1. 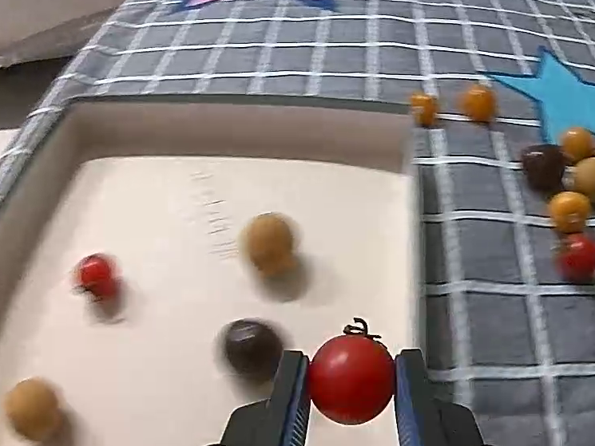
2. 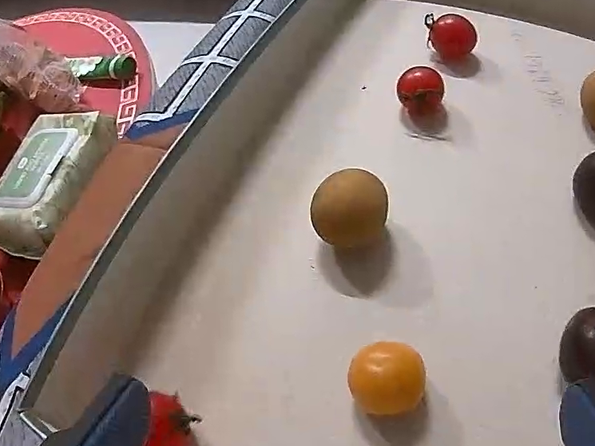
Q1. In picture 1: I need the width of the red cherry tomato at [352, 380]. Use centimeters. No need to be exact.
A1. I'd say 2 centimetres.

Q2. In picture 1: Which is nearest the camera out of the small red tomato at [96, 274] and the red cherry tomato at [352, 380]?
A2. The closer one is the red cherry tomato.

